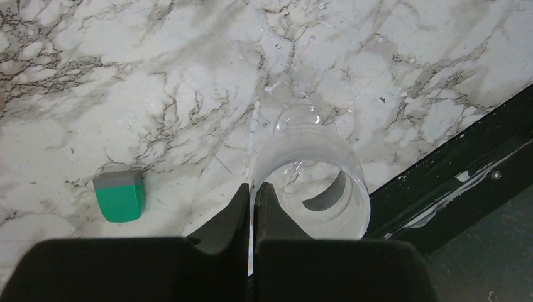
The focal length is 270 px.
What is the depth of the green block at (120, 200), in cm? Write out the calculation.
Actual span: about 5.3 cm
Endpoints: (116, 172), (124, 221)
Apparent span = sqrt((124 - 116)^2 + (221 - 172)^2) = 50 px
Depth = focal length * actual span / apparent span = 270 * 5.3 / 50 = 28.6 cm
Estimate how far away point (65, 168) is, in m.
0.287
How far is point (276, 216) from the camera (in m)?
0.095
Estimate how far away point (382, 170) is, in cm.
33.2
